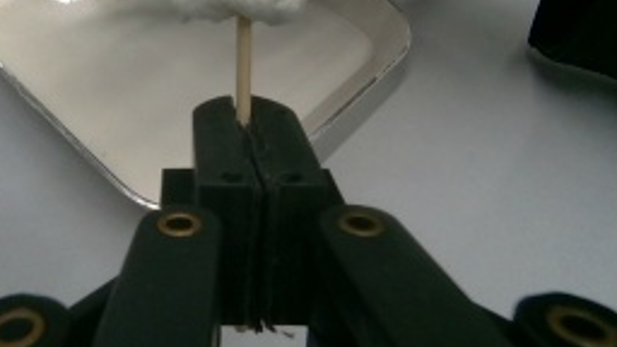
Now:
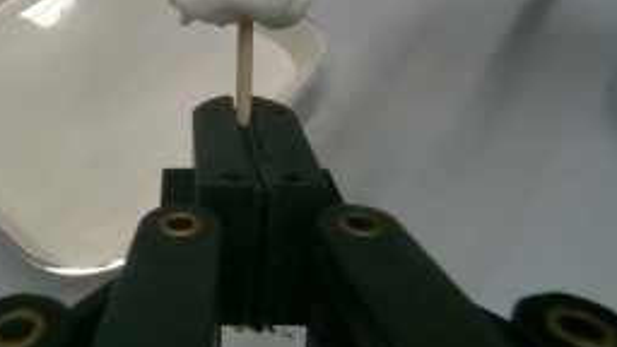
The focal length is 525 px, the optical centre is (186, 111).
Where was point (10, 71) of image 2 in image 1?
[99, 23]
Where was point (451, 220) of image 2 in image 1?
[523, 208]
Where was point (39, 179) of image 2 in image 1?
[131, 127]
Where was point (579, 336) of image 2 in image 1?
on the gripper
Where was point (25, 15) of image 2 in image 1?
out of view
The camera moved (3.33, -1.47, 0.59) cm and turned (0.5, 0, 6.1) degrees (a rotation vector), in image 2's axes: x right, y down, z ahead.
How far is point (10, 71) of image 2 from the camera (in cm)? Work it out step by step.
Match in image 1: (99, 23)
Lens distortion: small
With the camera's turn undone = (99, 23) rotated by (-0.5, 0, -6.1) degrees = (91, 37)
Shift in x = 91 - 10 = 81 px
Pixels from centre = 91 - 186 = -95 px
Depth = (focal length · move right - pixels from centre · move ahead) / shift = (525 · 3.33 - (-95) · 0.59) / 81 = (1748.25 - (-56.05)) / 81 = 1804.3 / 81 = 22.3 cm
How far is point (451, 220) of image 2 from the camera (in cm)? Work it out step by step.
Match in image 1: (523, 208)
Lens distortion: small
With the camera's turn undone = (523, 208) rotated by (-0.5, 0, -6.1) degrees = (532, 176)
Shift in x = 532 - 451 = 81 px
Pixels from centre = 532 - 186 = 346 px
Depth = (focal length · move right - pixels from centre · move ahead) / shift = (525 · 3.33 - 346 · 0.59) / 81 = (1748.25 - 204.14) / 81 = 1544.11 / 81 = 19.1 cm
